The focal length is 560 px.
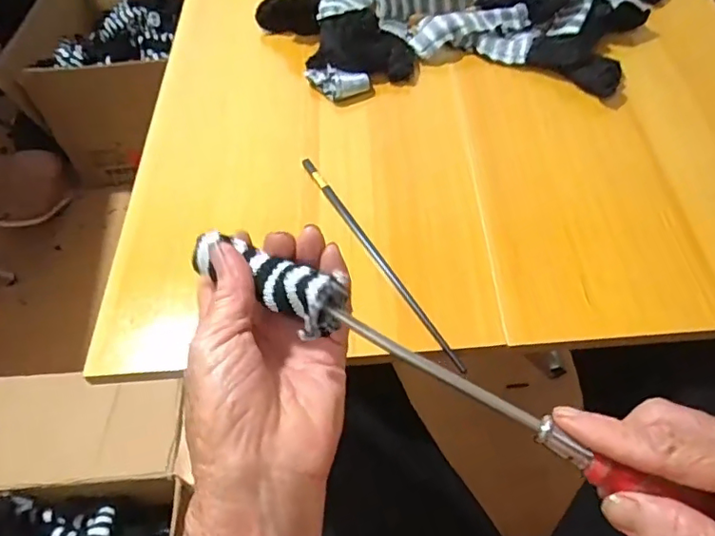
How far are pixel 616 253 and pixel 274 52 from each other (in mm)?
411

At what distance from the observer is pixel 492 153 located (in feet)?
1.591

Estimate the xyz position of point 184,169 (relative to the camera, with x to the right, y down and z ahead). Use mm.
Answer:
(-152, -87, 501)

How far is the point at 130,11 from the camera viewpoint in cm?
124.2

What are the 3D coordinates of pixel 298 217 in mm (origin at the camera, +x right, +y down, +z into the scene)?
(-49, -43, 470)

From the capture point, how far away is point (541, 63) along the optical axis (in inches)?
21.08

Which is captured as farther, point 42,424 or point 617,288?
point 42,424

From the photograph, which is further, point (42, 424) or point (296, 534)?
point (42, 424)

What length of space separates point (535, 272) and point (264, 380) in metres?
0.242

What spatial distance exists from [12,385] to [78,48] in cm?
66.8

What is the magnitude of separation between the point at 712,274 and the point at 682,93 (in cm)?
20.5

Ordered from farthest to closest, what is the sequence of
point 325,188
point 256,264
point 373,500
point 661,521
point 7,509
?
point 7,509
point 325,188
point 373,500
point 256,264
point 661,521

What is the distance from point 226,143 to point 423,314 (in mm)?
251

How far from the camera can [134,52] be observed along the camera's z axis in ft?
3.771

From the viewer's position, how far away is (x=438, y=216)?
1.483 feet

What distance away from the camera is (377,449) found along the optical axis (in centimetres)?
39.9

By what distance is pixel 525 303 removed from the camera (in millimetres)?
398

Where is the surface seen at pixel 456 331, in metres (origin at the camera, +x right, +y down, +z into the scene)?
(0.070, 0.044, 0.387)

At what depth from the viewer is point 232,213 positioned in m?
0.476

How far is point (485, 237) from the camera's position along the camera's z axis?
43.6 cm

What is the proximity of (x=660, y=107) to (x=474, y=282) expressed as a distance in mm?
262

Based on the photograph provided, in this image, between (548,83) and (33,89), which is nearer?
(548,83)

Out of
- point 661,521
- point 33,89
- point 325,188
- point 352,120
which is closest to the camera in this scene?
point 661,521
